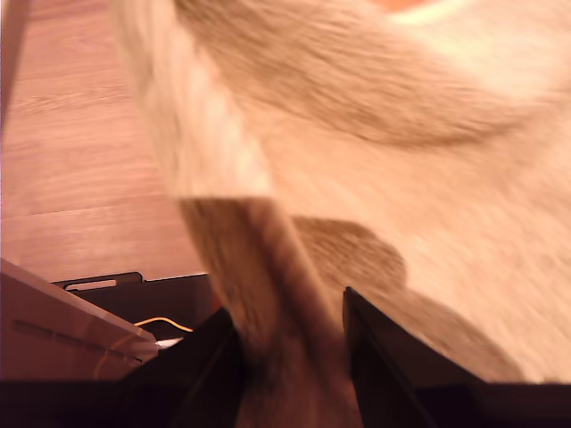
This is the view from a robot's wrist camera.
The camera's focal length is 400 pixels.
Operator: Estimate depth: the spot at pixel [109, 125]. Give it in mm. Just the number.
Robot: 1154
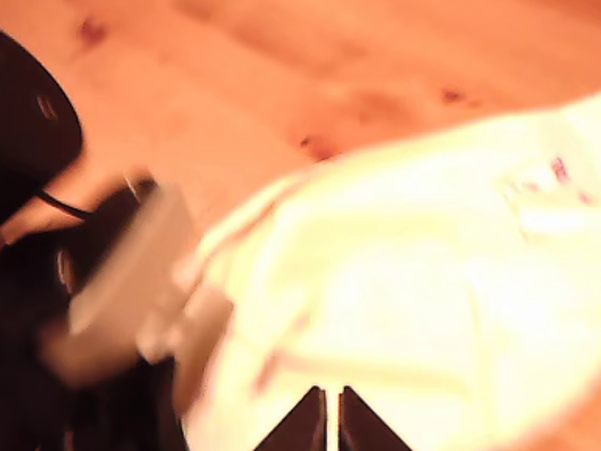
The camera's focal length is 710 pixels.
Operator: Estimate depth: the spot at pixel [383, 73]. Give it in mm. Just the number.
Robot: 470
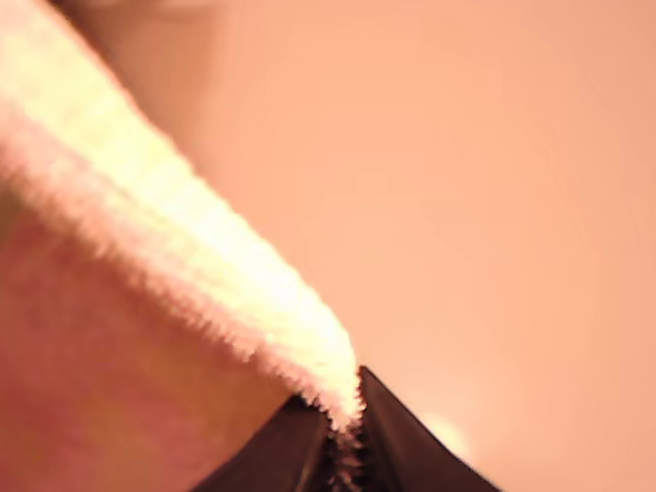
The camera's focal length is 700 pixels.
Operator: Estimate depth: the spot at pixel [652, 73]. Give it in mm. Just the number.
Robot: 362
